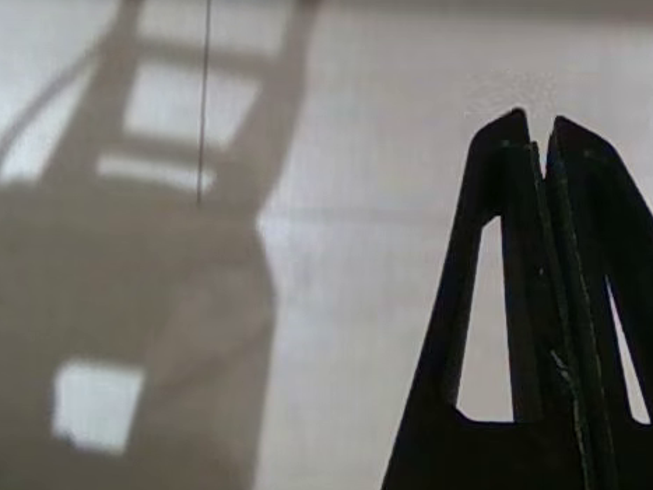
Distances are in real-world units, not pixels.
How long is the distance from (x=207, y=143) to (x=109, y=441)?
0.615 feet

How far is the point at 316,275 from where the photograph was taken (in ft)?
1.800

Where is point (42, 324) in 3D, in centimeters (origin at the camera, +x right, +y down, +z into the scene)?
(-16.6, 4.6, 57.8)

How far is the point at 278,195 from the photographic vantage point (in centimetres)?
54.9

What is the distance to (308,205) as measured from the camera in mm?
547

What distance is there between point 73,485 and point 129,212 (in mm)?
166

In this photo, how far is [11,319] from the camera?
0.581 metres

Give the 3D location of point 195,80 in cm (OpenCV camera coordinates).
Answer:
(-7.6, -9.9, 55.3)

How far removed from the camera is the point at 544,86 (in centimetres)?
51.6

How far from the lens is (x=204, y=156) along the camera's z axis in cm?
55.5

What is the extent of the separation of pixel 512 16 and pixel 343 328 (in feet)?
0.692

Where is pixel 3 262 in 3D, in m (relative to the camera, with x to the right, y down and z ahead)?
(-0.190, 0.009, 0.579)

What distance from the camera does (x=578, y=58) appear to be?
20.12 inches

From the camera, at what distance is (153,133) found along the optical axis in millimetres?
559

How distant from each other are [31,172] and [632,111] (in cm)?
36.1

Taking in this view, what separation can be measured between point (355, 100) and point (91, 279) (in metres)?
0.191

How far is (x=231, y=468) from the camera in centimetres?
56.4

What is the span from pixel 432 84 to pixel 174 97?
0.509ft
